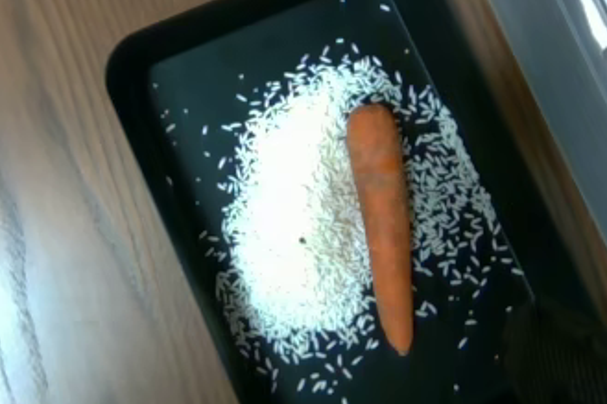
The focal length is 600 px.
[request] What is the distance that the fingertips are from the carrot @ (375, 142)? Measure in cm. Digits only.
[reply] 24.6
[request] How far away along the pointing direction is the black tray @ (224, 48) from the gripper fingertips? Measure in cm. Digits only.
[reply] 26.6
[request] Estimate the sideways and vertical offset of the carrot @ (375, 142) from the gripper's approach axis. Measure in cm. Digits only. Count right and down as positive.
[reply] (8.3, 8.1)
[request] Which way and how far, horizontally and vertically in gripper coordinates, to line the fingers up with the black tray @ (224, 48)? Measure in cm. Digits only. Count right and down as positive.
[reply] (0.1, 4.4)
